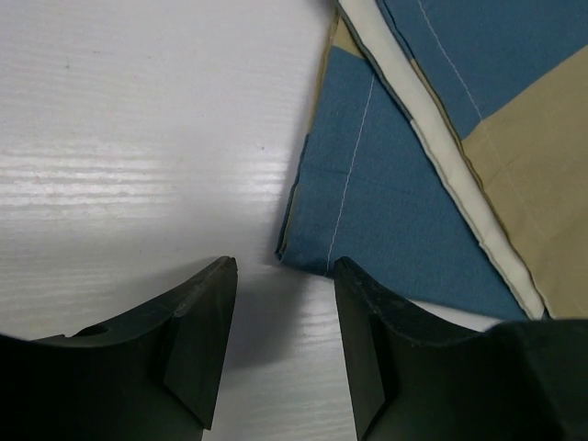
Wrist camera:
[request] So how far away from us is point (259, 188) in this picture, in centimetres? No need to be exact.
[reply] 16
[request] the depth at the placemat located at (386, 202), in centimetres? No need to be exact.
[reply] 17
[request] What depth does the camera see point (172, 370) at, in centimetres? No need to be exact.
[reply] 8
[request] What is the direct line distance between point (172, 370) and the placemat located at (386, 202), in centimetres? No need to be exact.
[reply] 13
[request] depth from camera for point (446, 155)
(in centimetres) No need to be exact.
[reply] 18
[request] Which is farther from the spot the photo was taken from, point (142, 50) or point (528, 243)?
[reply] point (528, 243)
